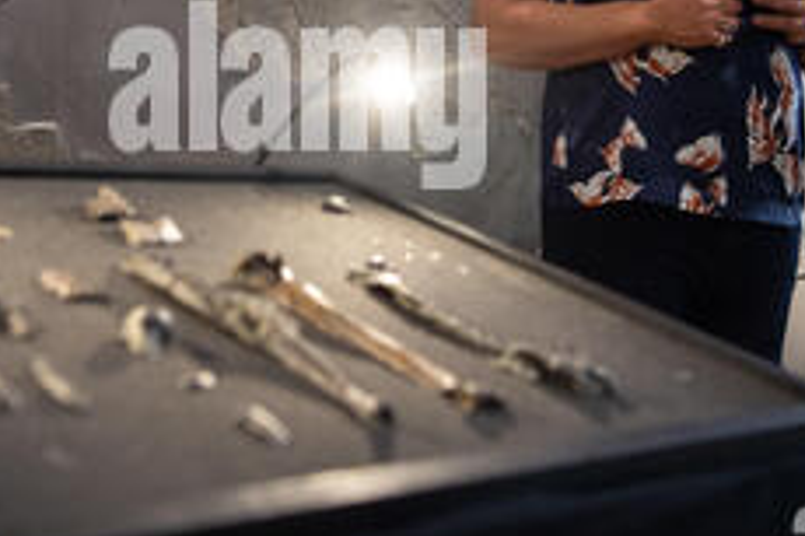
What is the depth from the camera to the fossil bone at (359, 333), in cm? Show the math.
Edges: (242, 258), (486, 411)
Real span across the line of sight ≈ 24.2 cm
Apparent span = √((486 - 242)² + (411 - 258)²) = 288 px
Focal length ≈ 1300 px
Distance from the camera = focal length · real span / apparent span = 1300 · 24.2 / 288 = 109.2 cm
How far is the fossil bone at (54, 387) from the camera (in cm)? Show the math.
Edges: (31, 357), (85, 410)
Real span across the line of sight ≈ 5.1 cm
Apparent span = √((85 - 31)² + (410 - 357)²) = 76 px
Distance from the camera = focal length · real span / apparent span = 1300 · 5.1 / 76 = 87.2 cm
